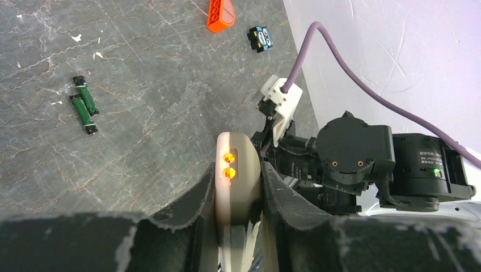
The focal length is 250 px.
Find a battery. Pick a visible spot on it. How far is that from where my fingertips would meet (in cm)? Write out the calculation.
Where the fingertips would meet: at (241, 167), depth ~ 14.9 cm
Battery: at (79, 80), depth ~ 25.2 cm
Ahead = object depth - fingertip depth = 25.2 - 14.9 = 10.3 cm
Right of the fingertips ~ -17.0 cm
Down from the fingertips ~ -7.7 cm
Total distance = sqrt(ahead**2 + right**2 + down**2) = sqrt(10.3**2 + (-17.0)**2 + (-7.7)**2) = 21.3 cm
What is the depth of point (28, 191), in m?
0.215
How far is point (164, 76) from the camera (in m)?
0.347
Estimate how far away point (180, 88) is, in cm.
36.6
